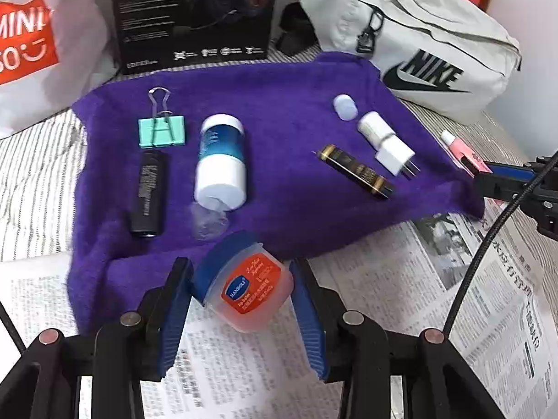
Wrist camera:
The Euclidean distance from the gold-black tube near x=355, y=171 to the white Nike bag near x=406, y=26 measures 9.1 inches.
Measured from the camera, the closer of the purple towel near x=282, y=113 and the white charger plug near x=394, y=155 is the white charger plug.
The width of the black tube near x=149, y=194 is 0.9 inches.
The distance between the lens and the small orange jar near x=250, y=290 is 4.0 inches.
